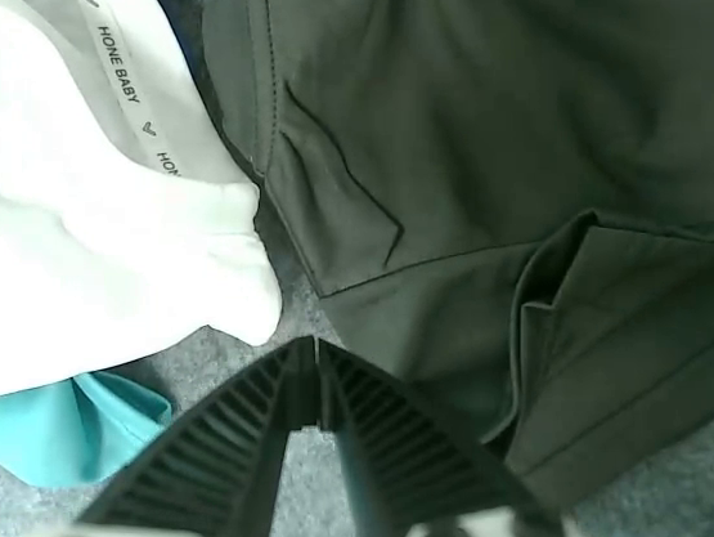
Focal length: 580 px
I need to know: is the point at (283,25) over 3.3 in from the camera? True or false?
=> True
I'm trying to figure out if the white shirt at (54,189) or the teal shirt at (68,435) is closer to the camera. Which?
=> The white shirt
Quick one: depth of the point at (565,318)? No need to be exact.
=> 0.20 m
